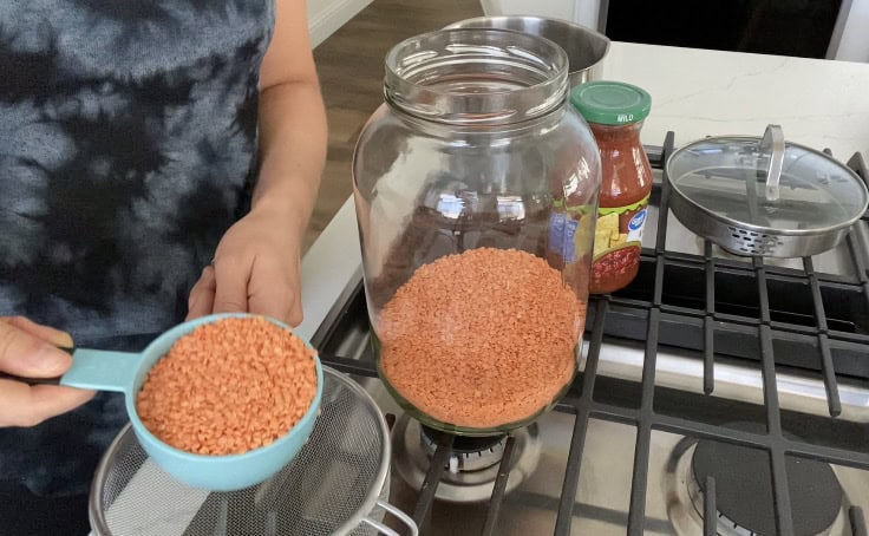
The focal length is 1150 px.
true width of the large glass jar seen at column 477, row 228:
0.159 meters
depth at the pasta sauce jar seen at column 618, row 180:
0.879 meters
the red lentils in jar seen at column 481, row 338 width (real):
0.140 meters
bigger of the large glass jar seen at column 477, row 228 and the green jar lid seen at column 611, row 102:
The large glass jar
